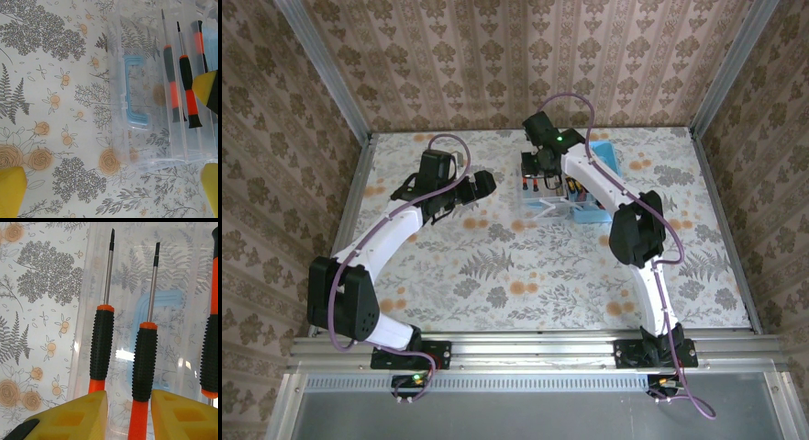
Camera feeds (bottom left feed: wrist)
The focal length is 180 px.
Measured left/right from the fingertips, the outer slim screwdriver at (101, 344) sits 1.7 centimetres left.
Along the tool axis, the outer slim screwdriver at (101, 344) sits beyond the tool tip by 2.5 centimetres.
